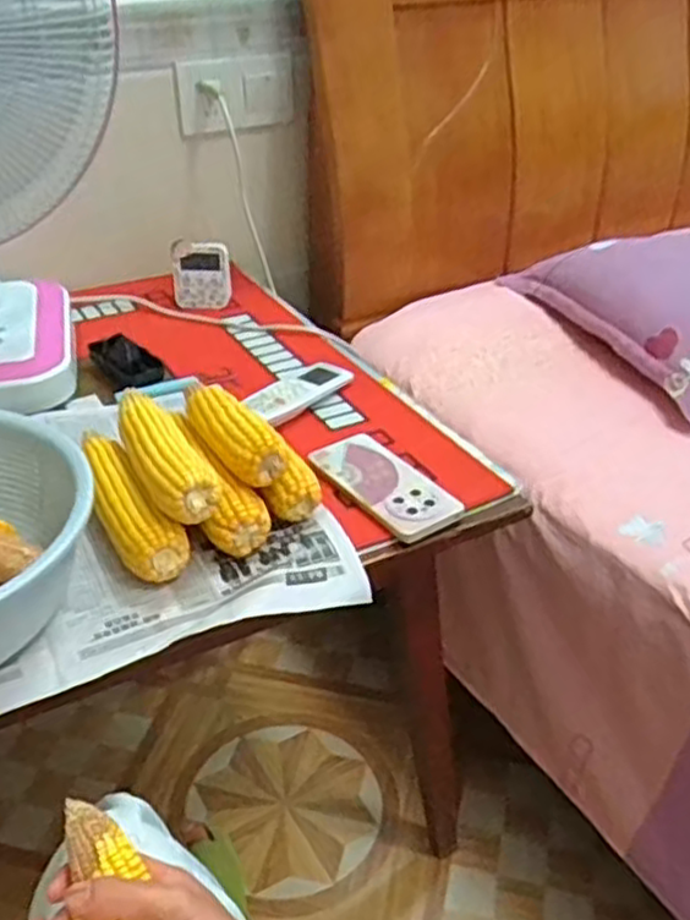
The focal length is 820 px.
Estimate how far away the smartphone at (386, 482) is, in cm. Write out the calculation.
Edges: (327, 445), (443, 531)
Physical span parallel to the image plane ≈ 14.0 cm
Span in the image = √((443 - 327)² + (531 - 445)²) = 144 px
Depth = focal length × physical span / span in the image = 820 × 14.0 / 144 = 79.7 cm
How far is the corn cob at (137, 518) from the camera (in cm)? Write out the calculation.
Edges: (83, 443), (183, 572)
Physical span parallel to the image plane ≈ 14.5 cm
Span in the image = √((183 - 83)² + (572 - 443)²) = 163 px
Depth = focal length × physical span / span in the image = 820 × 14.5 / 163 = 72.9 cm
